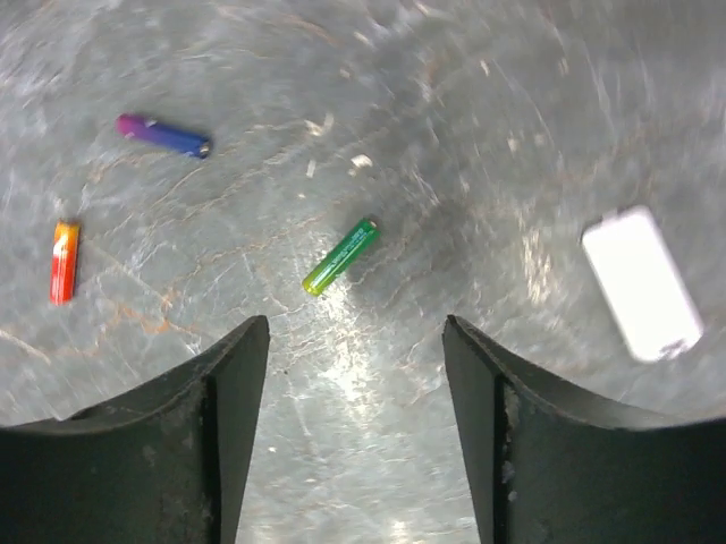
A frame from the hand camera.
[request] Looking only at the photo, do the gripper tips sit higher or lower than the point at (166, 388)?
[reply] The gripper tips are higher in the photo.
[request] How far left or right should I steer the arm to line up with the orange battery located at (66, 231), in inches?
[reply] Maybe 5.7 inches left.
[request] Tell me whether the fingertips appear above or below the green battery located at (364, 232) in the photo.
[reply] The fingertips appear below the green battery located at (364, 232) in the photo.
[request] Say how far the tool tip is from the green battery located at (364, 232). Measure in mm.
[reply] Roughly 62 millimetres.
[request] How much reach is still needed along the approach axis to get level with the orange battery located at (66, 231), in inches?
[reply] 3.0 inches ahead.
